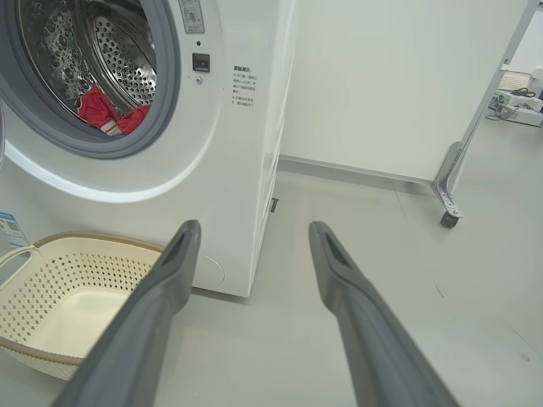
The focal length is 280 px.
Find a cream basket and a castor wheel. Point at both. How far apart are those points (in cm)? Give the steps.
Cream basket: at (43, 317), depth ≈ 48.8 cm
Castor wheel: at (448, 221), depth ≈ 83.2 cm
Gap in the image plane ≈ 98.9 cm
Depth gap = 83.2 - 48.8 = 34.4 cm
Distance = √(gap in the image plane² + depth gap²) = √(98.9² + 34.4²) = 104.7 cm
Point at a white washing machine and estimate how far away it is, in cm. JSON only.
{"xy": [184, 55], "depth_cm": 33.0}
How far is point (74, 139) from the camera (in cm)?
43.6
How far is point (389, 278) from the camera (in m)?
0.657
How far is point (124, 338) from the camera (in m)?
0.055
